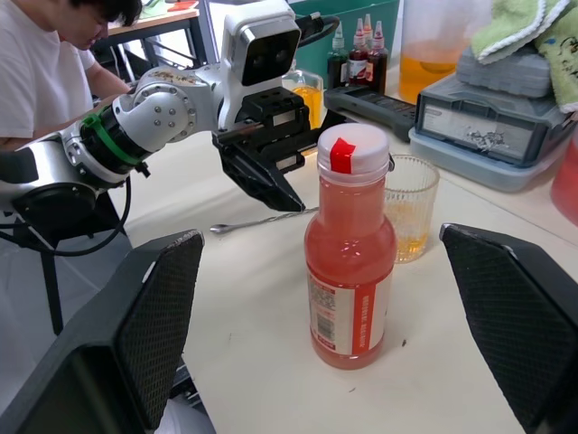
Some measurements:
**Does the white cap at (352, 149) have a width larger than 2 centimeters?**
yep

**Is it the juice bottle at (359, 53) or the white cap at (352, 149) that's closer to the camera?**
The white cap is nearer.

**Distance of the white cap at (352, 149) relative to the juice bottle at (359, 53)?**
Best guess: 57 centimeters.

